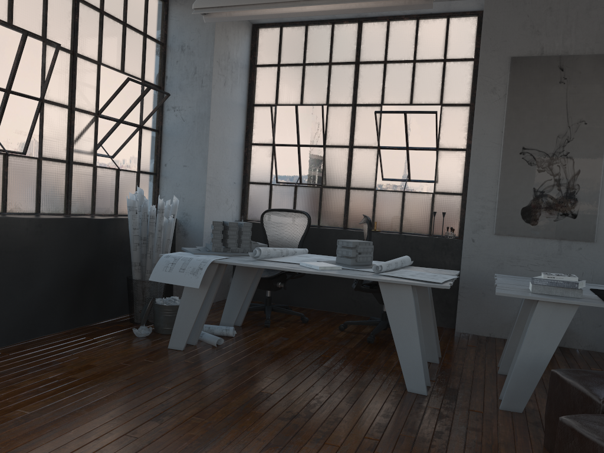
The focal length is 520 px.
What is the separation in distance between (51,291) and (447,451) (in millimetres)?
3073

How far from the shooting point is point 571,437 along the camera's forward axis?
1.90 metres

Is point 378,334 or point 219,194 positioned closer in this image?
point 378,334

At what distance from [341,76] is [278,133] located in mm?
932

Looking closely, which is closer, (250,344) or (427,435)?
(427,435)

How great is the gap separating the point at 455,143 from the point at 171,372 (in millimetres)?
3619

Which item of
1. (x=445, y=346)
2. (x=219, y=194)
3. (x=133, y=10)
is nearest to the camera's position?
(x=445, y=346)

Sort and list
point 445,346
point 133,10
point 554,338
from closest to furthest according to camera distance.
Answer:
point 554,338
point 445,346
point 133,10

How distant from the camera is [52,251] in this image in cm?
397

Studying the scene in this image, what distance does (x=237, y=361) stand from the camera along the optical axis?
3660 millimetres

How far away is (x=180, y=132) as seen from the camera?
17.9 feet

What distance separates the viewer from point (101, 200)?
15.8 feet

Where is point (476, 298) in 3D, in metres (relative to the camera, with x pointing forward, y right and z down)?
(5.02, 1.67, 0.55)

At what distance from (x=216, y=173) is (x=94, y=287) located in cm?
178

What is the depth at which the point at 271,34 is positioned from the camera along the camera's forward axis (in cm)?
598

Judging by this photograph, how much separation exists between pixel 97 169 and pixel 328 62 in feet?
8.93

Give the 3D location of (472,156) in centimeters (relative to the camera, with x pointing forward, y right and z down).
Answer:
(499, 162, -81)

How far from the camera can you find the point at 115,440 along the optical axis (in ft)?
7.74

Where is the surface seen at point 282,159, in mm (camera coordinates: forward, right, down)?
(6052, -222, -944)

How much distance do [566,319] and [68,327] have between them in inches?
142

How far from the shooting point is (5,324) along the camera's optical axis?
3.63 m

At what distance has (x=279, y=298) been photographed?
5893mm

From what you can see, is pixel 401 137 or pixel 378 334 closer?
pixel 378 334
